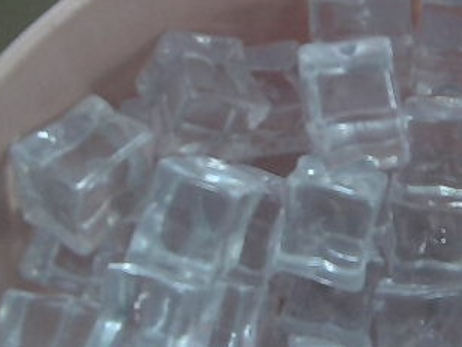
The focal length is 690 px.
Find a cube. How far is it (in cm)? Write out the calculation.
Position in the image: (81, 168)
Opposite edges: (26, 220), (139, 123)
Span in the image = sqrt((139 - 26)^2 + (220 - 123)^2) = 149 px
Actual span: about 3.1 cm
Depth = focal length * actual span / span in the image = 690 * 3.1 / 149 = 14.4 cm
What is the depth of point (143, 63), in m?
0.15
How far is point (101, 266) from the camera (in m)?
0.16
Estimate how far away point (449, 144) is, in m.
0.17
